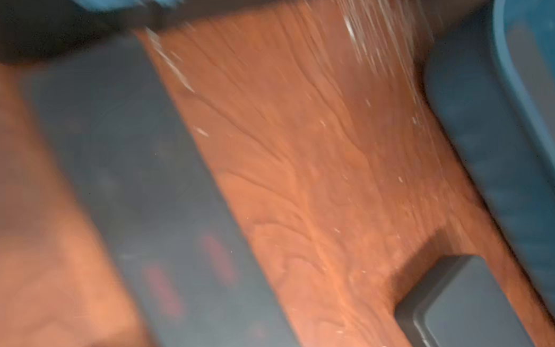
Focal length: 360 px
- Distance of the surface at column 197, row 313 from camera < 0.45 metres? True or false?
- True.
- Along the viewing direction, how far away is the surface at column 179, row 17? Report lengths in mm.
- 207 millimetres or so.
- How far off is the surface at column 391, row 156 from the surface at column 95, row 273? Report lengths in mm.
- roughly 220 millimetres
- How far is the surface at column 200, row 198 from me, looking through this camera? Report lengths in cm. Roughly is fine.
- It's about 20 centimetres away.
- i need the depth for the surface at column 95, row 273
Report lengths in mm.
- About 182 millimetres from the camera.
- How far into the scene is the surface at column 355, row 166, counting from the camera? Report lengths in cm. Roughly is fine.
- 27 centimetres from the camera.
